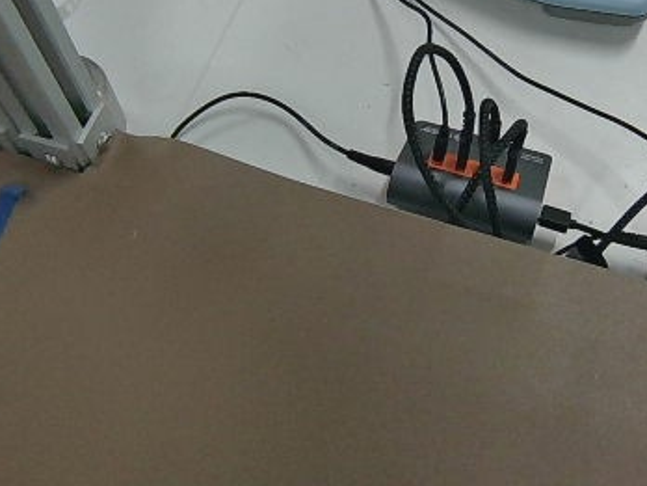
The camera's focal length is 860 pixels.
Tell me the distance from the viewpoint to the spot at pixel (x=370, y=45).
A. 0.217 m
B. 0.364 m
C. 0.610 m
C. 0.610 m
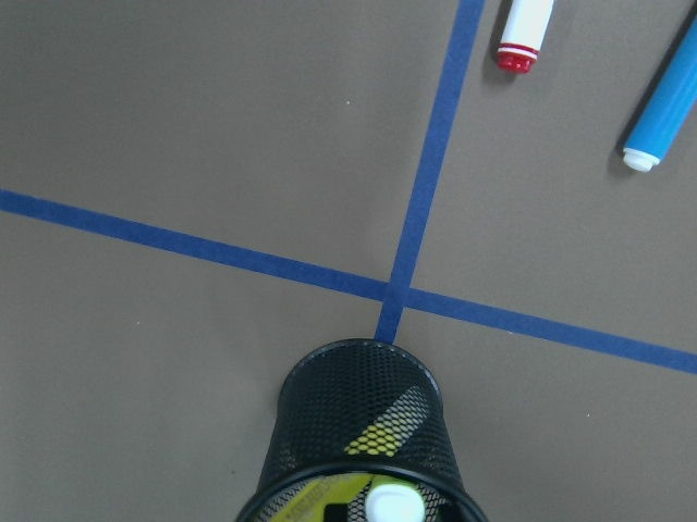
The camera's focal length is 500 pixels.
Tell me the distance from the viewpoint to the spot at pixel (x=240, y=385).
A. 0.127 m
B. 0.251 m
B. 0.251 m
